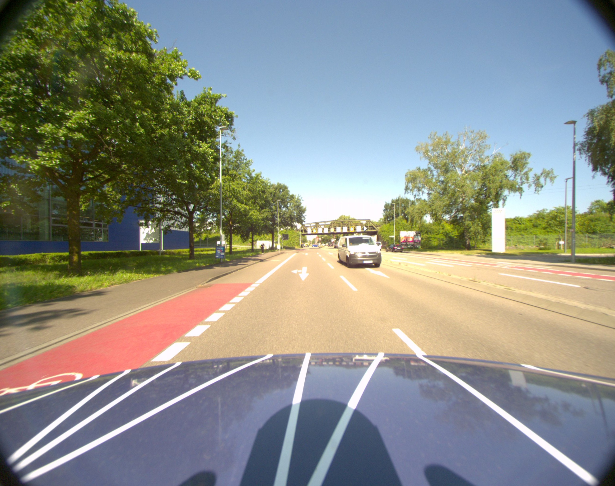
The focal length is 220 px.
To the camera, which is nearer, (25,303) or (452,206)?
(25,303)

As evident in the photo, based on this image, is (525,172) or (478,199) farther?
(478,199)

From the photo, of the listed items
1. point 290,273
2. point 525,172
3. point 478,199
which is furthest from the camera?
point 478,199

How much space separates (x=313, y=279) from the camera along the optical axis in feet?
31.3

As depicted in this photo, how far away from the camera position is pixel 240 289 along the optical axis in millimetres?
7978

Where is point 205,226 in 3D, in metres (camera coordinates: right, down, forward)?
(-14.72, -2.73, 30.79)

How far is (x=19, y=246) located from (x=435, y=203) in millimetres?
49240

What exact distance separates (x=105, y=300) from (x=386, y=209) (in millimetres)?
81037

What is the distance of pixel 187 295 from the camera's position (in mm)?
7406

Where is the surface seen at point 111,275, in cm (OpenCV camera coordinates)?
(-1010, 153, 1105)

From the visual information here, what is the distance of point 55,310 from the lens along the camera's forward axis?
17.4 ft

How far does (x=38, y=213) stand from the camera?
42.5 feet

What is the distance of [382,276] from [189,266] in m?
11.6

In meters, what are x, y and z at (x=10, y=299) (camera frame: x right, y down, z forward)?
(-7.84, 1.41, 5.68)

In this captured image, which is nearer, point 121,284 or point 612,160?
point 121,284

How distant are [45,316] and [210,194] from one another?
13907mm

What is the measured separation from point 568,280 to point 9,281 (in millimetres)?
23842

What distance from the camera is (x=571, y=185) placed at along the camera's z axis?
15536 mm

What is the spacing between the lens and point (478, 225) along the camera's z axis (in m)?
30.2

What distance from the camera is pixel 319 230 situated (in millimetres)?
71010

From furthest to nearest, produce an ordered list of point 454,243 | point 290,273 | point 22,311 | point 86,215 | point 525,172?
1. point 86,215
2. point 454,243
3. point 525,172
4. point 290,273
5. point 22,311

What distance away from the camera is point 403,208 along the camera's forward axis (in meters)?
68.6

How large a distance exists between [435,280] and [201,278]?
394 inches
